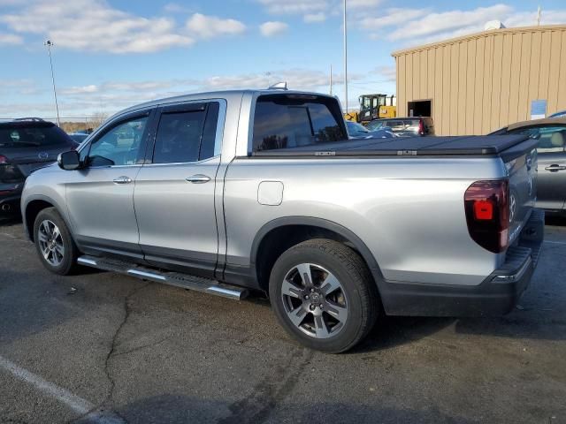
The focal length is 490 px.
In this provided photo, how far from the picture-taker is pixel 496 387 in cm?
302

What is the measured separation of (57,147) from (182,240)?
5560mm

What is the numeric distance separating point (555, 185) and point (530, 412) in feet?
15.7

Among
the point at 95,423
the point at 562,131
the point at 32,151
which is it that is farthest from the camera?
the point at 32,151

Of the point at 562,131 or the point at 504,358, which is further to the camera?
the point at 562,131

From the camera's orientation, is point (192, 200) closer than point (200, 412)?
No

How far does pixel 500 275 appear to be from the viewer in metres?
2.86

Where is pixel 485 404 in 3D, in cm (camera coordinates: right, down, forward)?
(117, 111, 285)

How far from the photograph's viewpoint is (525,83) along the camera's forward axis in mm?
21688

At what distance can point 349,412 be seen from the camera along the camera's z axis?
112 inches

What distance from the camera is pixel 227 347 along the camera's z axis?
3.71 metres

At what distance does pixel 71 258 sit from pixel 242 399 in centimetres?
316

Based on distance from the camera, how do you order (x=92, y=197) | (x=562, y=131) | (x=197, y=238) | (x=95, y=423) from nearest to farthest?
(x=95, y=423) → (x=197, y=238) → (x=92, y=197) → (x=562, y=131)

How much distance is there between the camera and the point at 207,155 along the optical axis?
13.0 feet

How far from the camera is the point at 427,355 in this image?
3.47 meters

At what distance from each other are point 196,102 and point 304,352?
7.24ft

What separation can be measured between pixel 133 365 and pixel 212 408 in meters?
0.85

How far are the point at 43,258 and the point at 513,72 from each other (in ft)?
71.2

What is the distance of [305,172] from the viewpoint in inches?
131

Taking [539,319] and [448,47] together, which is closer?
[539,319]

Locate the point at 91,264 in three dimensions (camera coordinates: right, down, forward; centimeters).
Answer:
(-192, 53, 497)

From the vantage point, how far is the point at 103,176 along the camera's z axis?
4.70m

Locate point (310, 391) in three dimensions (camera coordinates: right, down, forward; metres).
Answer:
(0.17, 1.11, 3.06)
